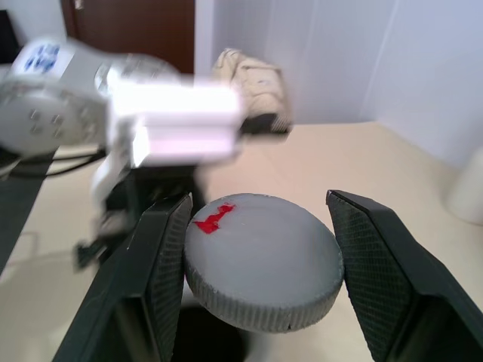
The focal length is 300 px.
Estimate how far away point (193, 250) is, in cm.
8.7
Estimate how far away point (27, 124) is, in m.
0.18
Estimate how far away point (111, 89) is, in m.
0.18
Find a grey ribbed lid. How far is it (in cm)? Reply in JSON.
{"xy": [264, 267], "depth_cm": 8.4}
